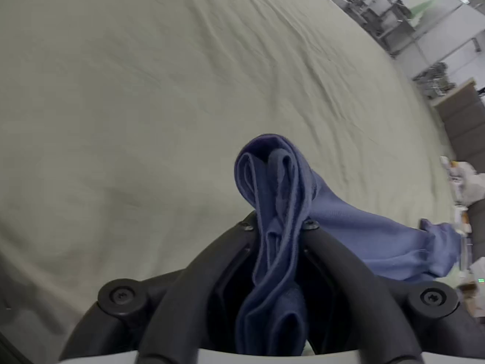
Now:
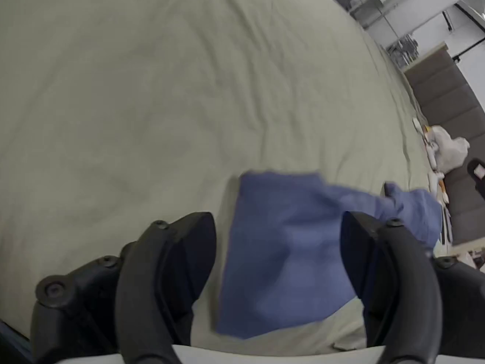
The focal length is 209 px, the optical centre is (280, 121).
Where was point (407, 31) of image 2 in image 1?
[438, 59]
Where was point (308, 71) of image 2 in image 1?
[374, 141]
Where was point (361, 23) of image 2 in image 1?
[392, 47]
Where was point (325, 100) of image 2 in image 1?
[385, 164]
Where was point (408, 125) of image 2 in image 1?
[437, 165]
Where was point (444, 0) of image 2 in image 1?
[473, 28]
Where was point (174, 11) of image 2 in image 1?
[296, 109]
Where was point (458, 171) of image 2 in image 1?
[480, 202]
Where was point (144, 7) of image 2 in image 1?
[278, 109]
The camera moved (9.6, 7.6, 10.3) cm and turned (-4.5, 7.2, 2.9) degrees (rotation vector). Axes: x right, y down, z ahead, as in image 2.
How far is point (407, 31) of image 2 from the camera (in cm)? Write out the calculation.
Match in image 1: (438, 59)
Lens distortion: too large to triangulate
Depth ≈ 234.4 cm
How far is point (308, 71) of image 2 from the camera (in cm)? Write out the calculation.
Match in image 1: (374, 141)
Lens distortion: too large to triangulate
Depth ≈ 30.6 cm
